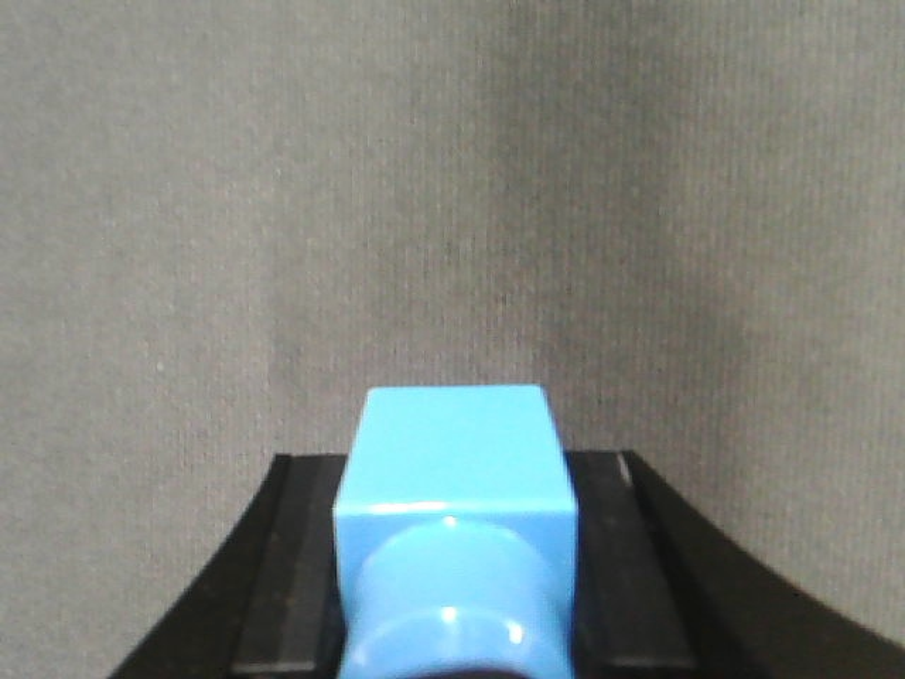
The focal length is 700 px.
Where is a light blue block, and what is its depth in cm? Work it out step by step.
Location: (457, 512)
Opposite edges: (335, 531), (576, 531)
Size in pixels = 576 - 335 = 241 px
Real size ≈ 2.8 cm
Depth = focal length · real size / size in pixels = 700 · 2.8 / 241 = 8.1 cm
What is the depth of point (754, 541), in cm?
20.2
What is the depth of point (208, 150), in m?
0.220
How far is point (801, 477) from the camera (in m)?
0.199
